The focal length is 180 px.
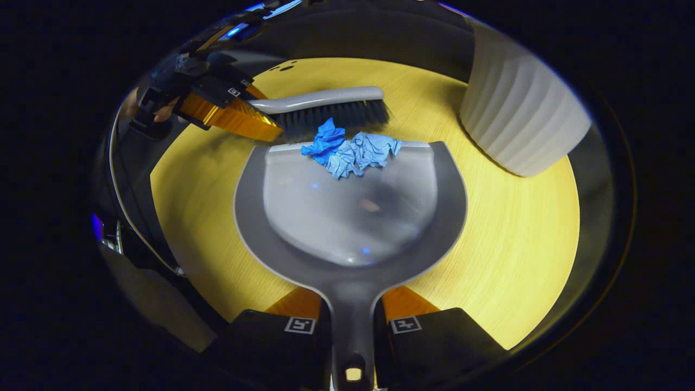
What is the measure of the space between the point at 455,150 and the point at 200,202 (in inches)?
15.15

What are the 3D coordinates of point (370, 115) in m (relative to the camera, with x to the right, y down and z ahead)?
(0.025, -0.108, 0.175)

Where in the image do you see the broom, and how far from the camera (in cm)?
(326, 108), 16.5 cm

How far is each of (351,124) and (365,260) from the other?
162 millimetres

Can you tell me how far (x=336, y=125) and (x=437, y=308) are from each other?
207mm

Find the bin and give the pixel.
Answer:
[519,114]

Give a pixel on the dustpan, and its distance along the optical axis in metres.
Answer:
(347,222), 0.160 metres

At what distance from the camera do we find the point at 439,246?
11.6cm

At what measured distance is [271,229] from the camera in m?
0.156

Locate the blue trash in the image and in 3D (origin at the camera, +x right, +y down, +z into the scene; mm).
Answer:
(351, 152), at (3, -56, 173)

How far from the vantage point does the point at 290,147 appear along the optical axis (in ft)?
0.602

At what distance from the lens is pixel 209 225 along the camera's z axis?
186mm

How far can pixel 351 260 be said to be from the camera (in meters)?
0.145

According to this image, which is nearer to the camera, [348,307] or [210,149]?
[348,307]

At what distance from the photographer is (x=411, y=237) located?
14.8cm

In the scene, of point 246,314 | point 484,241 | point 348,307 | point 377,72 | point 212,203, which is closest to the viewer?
point 246,314

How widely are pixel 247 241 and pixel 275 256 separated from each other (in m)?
0.026

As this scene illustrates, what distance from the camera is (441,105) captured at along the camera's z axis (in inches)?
8.76

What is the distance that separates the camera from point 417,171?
168 mm

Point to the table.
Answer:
(516,244)

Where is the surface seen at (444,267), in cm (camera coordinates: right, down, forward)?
(9.1, 7.3, 13.5)

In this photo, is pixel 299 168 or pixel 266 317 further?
pixel 299 168
